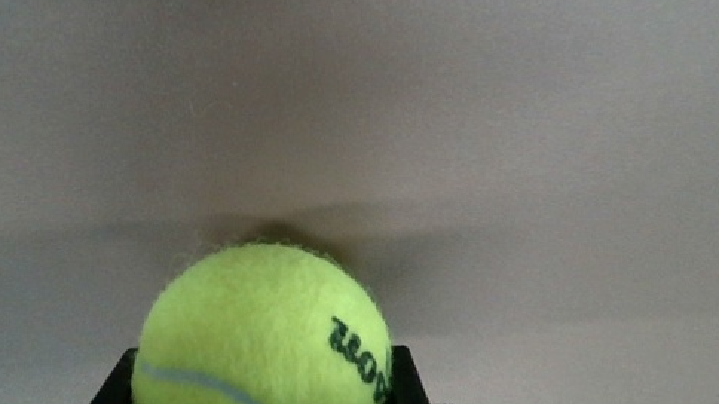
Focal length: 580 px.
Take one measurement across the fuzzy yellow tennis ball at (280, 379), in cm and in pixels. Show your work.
Real span ≈ 5.7 cm
Endpoints: (132, 379), (388, 379)
Span in pixels = 388 - 132 = 256 px
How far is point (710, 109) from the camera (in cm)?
14.4
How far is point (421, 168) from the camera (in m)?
0.152
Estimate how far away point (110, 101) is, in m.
0.145
